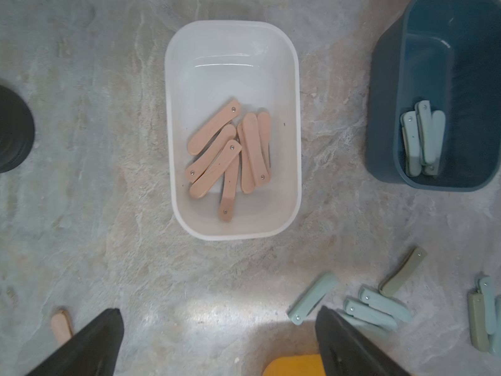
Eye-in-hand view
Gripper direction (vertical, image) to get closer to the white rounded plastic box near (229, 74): up.
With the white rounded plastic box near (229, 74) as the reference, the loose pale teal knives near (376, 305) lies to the right in the picture.
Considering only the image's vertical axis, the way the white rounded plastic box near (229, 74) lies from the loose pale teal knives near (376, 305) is up.
